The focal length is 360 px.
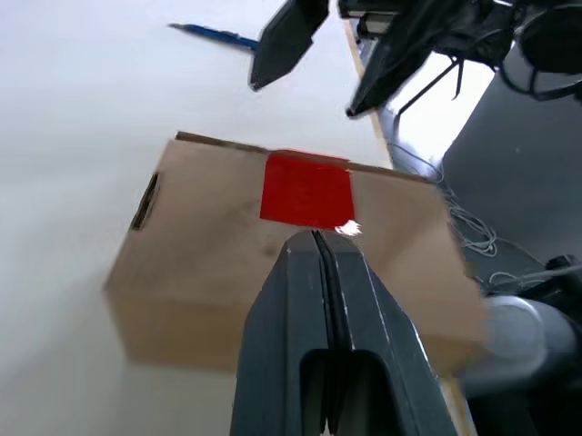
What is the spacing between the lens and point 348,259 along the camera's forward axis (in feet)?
0.242

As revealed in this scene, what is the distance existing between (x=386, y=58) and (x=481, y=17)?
0.074 meters

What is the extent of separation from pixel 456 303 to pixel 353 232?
4.8cm

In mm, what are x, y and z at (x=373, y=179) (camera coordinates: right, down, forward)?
(40, -20, 176)

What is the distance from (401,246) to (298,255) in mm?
86

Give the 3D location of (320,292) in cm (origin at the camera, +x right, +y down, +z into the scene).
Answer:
(0.5, 1.3, 6.5)

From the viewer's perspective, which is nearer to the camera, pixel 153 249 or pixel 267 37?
pixel 153 249

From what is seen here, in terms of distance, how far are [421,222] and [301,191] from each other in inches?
2.20

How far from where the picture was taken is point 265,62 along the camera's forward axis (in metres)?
0.187

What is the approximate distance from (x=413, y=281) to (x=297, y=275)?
84 millimetres

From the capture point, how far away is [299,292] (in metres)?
0.065

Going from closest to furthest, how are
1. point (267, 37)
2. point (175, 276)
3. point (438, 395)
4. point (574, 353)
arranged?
point (438, 395)
point (175, 276)
point (267, 37)
point (574, 353)

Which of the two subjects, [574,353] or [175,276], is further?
[574,353]

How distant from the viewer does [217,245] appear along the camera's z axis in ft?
0.394

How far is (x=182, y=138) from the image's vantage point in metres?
0.158

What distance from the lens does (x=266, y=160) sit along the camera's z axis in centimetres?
16.0

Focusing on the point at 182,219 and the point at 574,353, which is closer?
the point at 182,219

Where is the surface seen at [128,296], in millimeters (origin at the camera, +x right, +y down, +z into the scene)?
(-47, 22, 103)

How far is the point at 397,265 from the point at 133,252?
96 millimetres

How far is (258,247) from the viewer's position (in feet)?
0.408

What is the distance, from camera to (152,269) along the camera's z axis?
10.8cm

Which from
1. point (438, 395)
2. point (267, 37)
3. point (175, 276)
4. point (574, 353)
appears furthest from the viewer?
point (574, 353)

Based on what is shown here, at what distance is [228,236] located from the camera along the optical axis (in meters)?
0.125
